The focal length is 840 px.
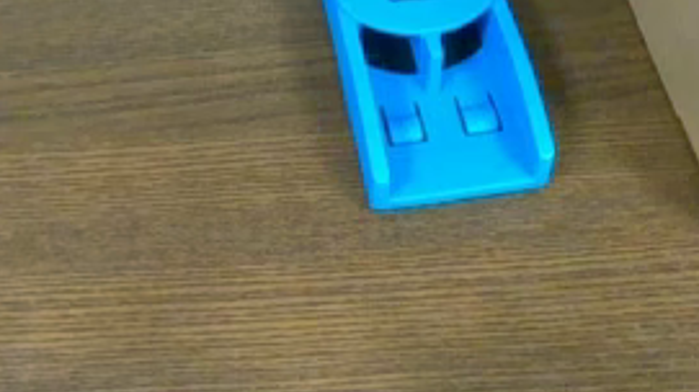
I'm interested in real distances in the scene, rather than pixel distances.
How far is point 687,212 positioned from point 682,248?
0.042 feet

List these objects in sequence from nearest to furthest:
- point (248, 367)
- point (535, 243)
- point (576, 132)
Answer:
point (248, 367) < point (535, 243) < point (576, 132)

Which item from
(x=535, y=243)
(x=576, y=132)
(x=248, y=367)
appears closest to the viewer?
(x=248, y=367)

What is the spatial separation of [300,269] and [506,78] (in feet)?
0.271

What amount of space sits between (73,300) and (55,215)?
30 millimetres

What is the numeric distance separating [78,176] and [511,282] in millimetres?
132

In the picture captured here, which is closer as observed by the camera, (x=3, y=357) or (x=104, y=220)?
(x=3, y=357)

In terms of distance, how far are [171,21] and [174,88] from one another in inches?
1.24

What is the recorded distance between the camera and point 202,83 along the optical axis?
273 mm

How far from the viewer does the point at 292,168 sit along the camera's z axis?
0.253 m

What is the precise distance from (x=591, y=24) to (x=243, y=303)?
0.502 ft

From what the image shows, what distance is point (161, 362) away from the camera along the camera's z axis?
0.716 ft

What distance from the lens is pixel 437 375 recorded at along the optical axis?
0.216 metres

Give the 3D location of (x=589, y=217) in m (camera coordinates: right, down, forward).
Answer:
(0.069, 0.006, 0.243)

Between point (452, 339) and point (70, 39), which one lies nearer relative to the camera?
point (452, 339)

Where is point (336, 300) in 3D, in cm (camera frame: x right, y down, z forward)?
(-0.4, 2.8, 22.8)

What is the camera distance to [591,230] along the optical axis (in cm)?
24.1

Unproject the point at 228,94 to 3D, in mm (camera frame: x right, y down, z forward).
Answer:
(-39, -33, 270)

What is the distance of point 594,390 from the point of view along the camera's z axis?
0.214 metres

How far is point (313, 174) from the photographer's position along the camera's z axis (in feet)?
0.828

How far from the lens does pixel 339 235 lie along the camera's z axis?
240mm

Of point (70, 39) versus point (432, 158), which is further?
point (70, 39)

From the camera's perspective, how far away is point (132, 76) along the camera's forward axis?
274 mm
